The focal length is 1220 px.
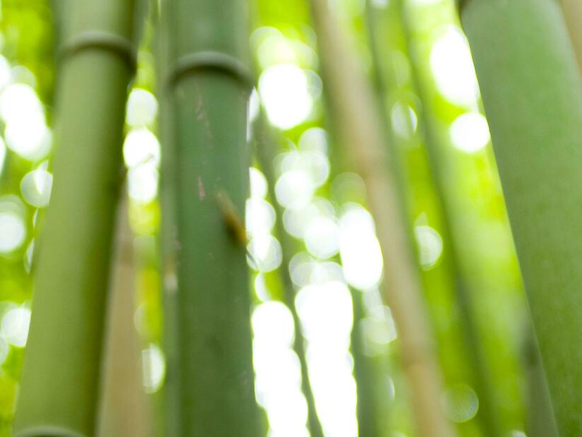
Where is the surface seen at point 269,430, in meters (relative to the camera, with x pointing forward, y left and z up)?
(4.25, 0.07, -0.74)

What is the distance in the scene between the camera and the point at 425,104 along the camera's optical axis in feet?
11.9

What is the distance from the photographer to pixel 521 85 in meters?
1.44

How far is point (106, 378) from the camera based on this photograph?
8.99 feet

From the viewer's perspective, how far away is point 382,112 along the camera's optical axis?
147 inches

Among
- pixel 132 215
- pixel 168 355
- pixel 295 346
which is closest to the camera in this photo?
pixel 168 355

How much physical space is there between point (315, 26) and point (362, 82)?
226mm

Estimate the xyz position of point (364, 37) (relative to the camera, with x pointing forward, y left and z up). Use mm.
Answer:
(5195, -310, 767)

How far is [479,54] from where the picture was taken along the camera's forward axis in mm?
1508

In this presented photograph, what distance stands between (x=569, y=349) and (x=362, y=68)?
346 cm

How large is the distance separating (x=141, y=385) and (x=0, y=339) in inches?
58.8

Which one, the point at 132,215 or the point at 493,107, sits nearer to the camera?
the point at 493,107

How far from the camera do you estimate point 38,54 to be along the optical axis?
4281mm

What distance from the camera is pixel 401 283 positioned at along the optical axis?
3111 mm

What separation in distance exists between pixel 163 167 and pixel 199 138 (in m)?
0.84

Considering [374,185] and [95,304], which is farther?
[374,185]

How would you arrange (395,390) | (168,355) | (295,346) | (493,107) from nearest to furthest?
(493,107), (168,355), (295,346), (395,390)

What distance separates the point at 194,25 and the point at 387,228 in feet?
4.65

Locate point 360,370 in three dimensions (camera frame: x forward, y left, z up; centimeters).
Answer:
(324, -18, -40)

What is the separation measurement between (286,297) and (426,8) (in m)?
2.40

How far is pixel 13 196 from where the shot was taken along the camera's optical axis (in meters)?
4.33

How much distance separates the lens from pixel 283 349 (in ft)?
14.0
